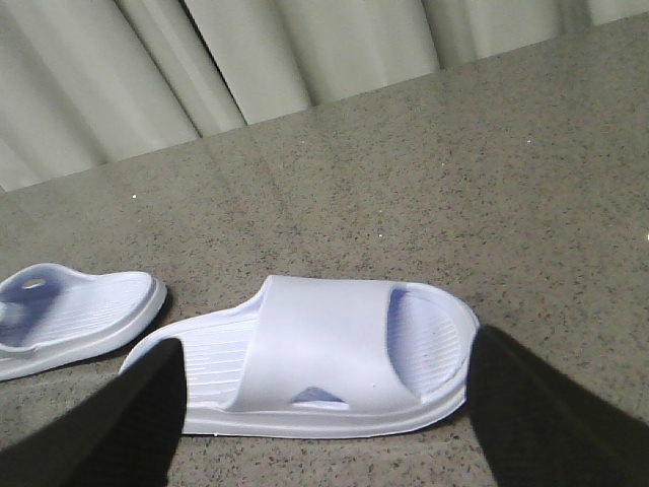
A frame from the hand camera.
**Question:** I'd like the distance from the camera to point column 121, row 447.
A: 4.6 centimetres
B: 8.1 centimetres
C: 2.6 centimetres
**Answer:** B

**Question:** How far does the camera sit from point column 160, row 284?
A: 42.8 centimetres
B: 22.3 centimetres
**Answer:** A

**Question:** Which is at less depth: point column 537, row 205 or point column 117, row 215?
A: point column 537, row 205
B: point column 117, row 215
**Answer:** A

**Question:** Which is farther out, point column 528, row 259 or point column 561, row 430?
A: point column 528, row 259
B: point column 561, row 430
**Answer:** A

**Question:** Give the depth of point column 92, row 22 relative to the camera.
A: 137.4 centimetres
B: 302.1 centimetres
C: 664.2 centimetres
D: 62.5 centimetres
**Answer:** D

